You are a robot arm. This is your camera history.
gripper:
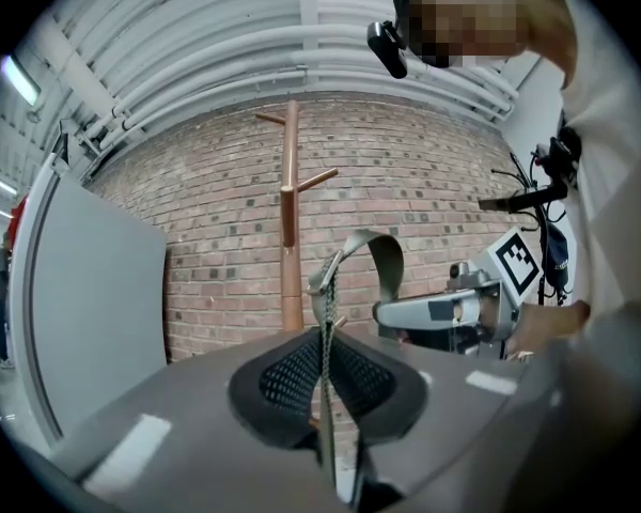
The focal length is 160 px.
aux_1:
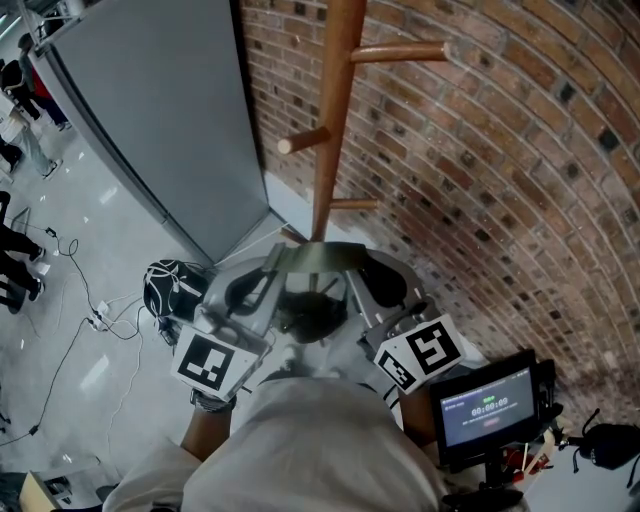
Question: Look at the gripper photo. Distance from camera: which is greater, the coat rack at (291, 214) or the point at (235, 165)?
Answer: point at (235, 165)

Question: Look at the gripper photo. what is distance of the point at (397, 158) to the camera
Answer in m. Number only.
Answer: 0.681

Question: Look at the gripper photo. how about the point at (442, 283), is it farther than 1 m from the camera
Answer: no

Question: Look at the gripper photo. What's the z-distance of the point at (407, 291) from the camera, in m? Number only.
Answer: 0.555

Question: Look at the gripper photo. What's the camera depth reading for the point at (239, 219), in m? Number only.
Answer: 0.625

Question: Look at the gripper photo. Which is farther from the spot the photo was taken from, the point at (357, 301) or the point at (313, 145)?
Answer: point at (313, 145)

